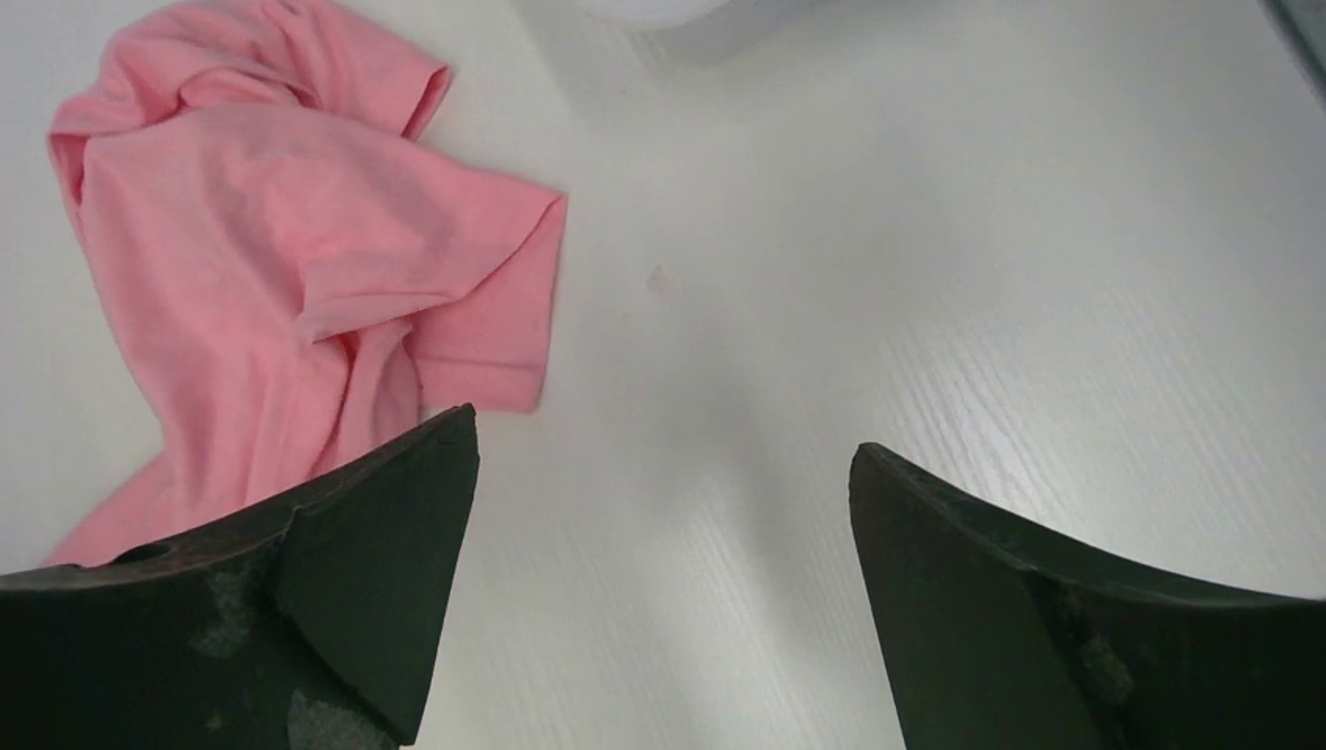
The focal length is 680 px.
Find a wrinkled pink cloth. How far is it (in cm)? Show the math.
Pixel: (324, 266)
Edges: (95, 282), (553, 280)
Size in pixels = sqrt((553 - 95)**2 + (282 - 280)**2) = 458 px
True size ~ 22.3 cm
Depth = focal length * true size / size in pixels = 680 * 22.3 / 458 = 33.1 cm
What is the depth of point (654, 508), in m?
0.30
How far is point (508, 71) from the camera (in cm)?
33.4
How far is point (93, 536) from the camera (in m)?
0.36
